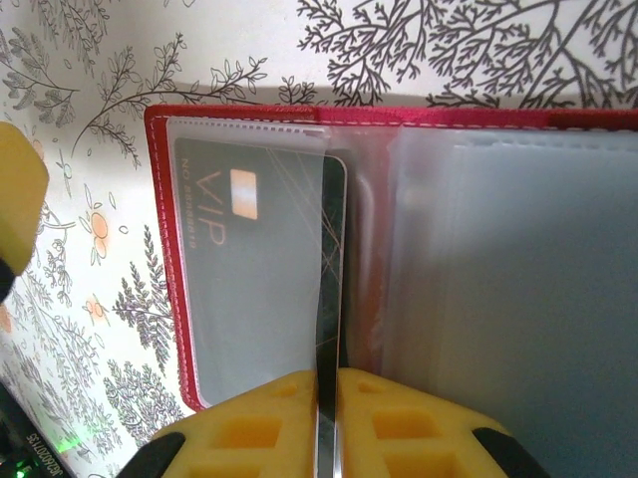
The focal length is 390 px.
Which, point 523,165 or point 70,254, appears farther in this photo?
point 70,254

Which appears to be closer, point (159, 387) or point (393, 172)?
point (393, 172)

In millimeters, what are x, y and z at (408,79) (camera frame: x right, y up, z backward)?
(17, 31, -74)

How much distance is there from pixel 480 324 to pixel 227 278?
0.221ft

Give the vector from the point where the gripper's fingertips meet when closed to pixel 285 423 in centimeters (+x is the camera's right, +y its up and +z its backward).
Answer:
(-0.7, 0.4, 2.7)

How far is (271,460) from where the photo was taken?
0.057 m

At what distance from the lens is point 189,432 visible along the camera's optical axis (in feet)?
0.208

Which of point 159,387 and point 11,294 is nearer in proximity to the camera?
point 159,387

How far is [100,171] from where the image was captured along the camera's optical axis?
151 millimetres

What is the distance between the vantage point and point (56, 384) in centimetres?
23.8

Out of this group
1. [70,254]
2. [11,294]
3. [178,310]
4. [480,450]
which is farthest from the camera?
[11,294]

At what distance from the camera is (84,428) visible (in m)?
0.225

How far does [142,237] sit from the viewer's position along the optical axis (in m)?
0.143

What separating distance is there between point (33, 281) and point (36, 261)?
0.061 ft

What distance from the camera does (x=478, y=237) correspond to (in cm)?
6.9

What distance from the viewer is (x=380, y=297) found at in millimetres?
83

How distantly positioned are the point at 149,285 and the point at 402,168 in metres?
0.113

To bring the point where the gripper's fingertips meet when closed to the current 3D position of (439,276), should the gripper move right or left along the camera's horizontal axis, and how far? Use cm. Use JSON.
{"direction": "right", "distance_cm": 2.1}

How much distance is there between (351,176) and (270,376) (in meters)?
0.063

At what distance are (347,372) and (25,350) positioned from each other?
0.902 feet

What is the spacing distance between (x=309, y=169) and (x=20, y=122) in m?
0.181

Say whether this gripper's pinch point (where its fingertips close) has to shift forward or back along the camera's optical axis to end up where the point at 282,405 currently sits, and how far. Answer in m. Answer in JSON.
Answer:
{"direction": "back", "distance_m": 0.021}

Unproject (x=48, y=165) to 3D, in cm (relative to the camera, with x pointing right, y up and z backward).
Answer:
(-12.6, 3.4, -17.8)

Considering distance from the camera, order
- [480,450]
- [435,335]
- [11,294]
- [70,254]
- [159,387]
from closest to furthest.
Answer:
[480,450]
[435,335]
[159,387]
[70,254]
[11,294]

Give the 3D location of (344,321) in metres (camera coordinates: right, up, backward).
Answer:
(0.005, -0.019, -0.089)

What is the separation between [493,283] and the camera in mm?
69

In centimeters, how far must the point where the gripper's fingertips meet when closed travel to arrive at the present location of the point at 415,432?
2.7
